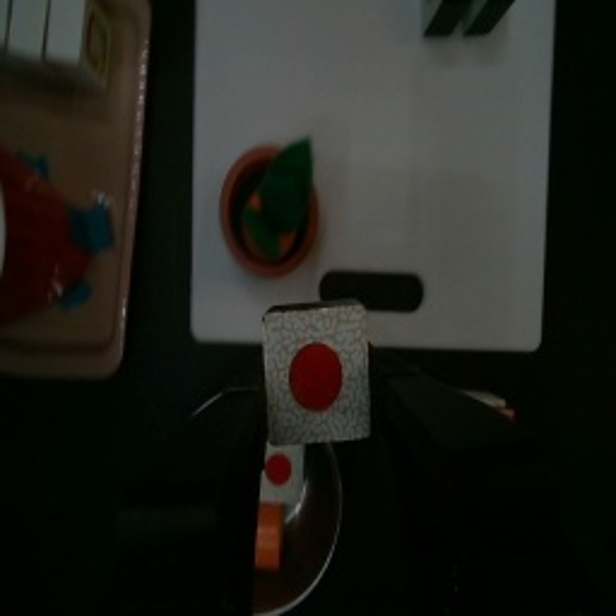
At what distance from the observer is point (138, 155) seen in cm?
26.8

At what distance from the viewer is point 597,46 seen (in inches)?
11.19

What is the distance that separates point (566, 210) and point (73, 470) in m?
0.407

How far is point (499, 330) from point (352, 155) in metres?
0.153

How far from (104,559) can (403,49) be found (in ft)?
1.203

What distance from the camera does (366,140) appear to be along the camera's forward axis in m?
0.281

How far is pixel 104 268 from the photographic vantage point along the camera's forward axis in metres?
0.272

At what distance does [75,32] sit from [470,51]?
27.1 cm

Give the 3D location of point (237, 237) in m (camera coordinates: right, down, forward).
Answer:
(-0.048, -0.037, 0.251)

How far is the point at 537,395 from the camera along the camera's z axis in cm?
30.0

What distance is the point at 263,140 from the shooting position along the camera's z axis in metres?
0.277

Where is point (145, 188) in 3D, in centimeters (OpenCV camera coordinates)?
(-11.9, -6.7, 27.4)

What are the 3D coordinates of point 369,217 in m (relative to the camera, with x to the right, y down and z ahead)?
(0.045, -0.053, 0.284)

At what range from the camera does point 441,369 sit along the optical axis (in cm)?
29.3

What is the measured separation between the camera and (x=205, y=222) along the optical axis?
0.278 m

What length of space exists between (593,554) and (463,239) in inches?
8.93

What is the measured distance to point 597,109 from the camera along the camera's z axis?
0.287 meters

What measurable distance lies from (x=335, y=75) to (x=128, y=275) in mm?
186
